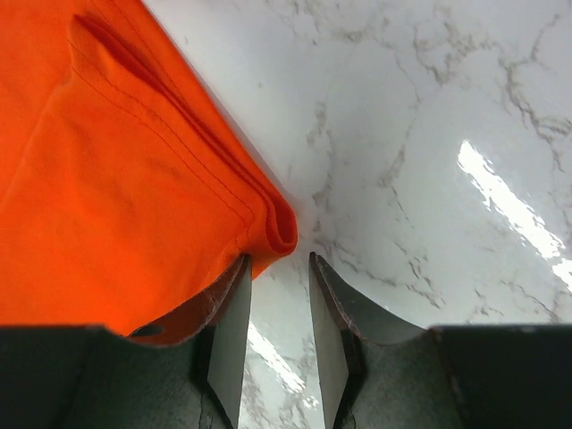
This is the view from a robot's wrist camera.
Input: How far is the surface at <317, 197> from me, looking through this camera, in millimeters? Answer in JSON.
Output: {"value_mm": 145}
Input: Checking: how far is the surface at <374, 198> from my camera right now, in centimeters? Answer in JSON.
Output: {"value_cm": 13.8}
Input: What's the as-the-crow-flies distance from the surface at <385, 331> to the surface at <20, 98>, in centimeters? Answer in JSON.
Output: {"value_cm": 21.4}
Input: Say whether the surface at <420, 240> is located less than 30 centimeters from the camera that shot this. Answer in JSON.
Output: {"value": true}
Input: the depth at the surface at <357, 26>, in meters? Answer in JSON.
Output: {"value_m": 0.125}
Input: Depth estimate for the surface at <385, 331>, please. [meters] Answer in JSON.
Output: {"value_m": 0.071}
